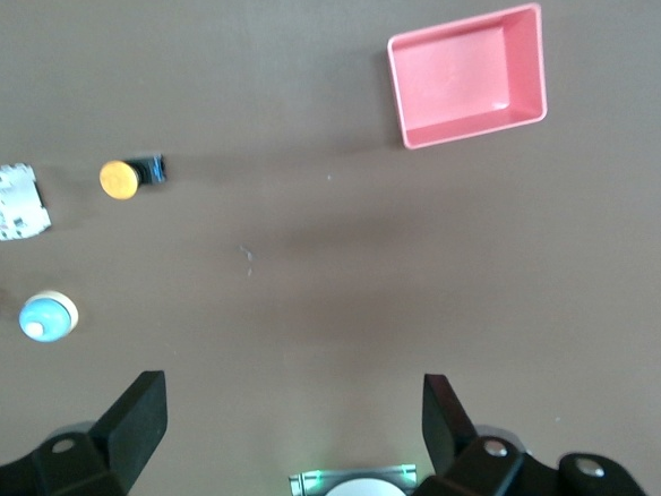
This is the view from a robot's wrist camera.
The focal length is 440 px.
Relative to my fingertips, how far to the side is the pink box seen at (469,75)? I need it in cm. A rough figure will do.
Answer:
Right by 17 centimeters
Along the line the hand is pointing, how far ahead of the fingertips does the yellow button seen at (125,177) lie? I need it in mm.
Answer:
293 millimeters
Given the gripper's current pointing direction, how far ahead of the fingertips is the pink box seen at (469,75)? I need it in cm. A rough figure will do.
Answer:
35 centimeters
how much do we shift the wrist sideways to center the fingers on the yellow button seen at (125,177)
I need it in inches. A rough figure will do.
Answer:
Left by 8 inches
